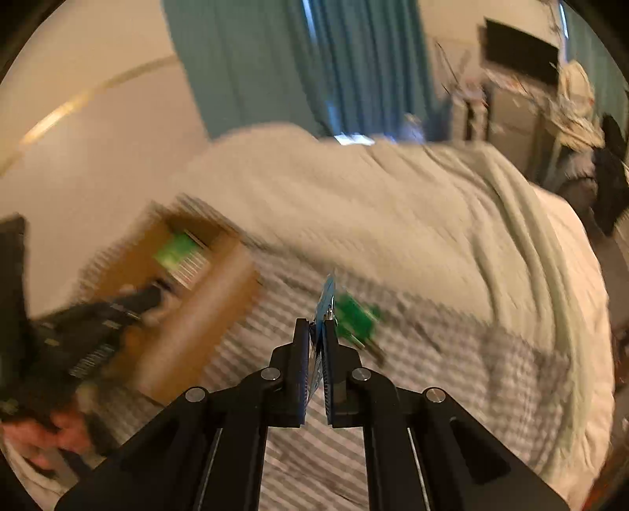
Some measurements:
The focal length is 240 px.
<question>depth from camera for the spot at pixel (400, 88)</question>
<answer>1624 mm</answer>
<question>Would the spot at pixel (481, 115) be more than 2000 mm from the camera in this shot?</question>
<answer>no</answer>
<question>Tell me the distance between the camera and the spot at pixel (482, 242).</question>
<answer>370 mm</answer>
